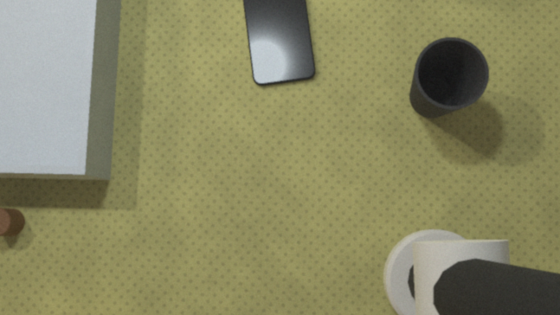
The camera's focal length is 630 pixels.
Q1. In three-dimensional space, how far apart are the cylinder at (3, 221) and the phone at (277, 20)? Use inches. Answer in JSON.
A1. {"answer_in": 14.1}

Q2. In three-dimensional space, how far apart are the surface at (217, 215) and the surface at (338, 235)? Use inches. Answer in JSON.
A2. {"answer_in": 5.2}

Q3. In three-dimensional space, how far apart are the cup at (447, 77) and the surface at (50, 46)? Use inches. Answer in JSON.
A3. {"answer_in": 17.3}

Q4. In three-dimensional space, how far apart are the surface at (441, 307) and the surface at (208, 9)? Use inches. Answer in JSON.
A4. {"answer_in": 16.6}

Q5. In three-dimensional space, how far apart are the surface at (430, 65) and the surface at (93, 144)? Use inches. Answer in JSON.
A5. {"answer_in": 13.8}

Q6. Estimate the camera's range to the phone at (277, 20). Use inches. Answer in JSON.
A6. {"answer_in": 27.3}

